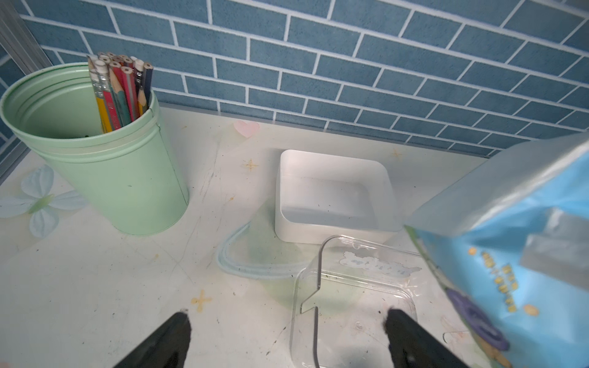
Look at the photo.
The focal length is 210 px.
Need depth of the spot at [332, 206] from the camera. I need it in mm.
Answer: 363
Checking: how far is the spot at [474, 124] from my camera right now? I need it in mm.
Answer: 500
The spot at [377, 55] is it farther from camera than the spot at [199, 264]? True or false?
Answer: true
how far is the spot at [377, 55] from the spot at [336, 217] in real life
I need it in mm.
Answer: 291
